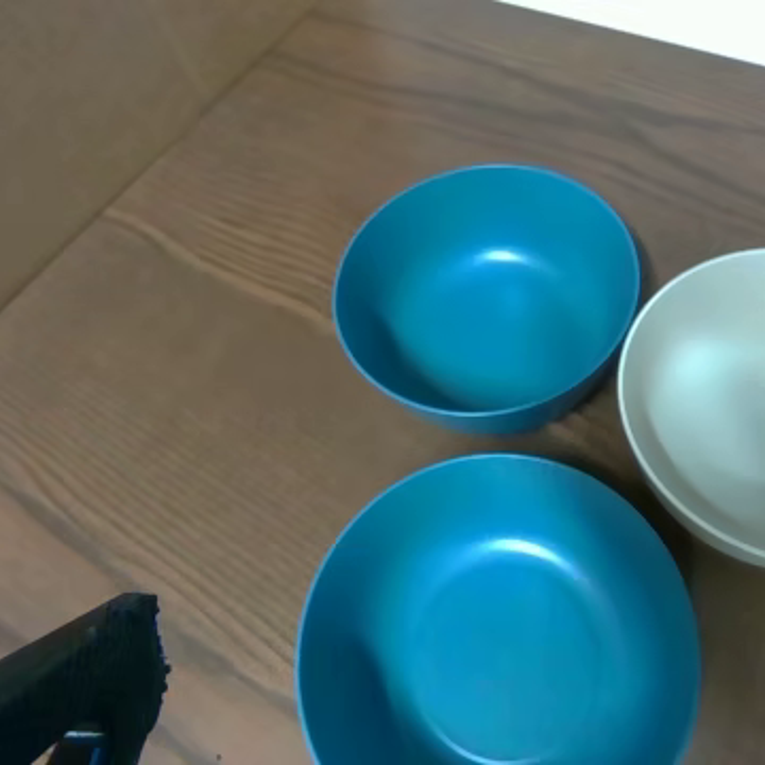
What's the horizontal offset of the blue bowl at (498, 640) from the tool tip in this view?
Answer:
My estimate is 1.0 cm to the right.
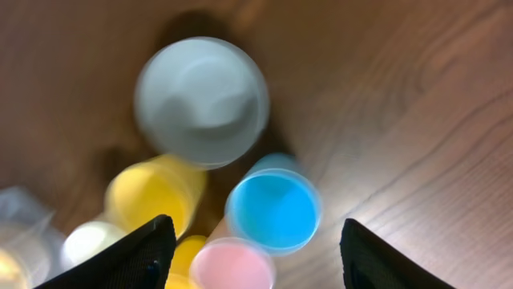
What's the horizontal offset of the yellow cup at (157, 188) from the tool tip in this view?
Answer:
My estimate is 8.6 cm to the left.
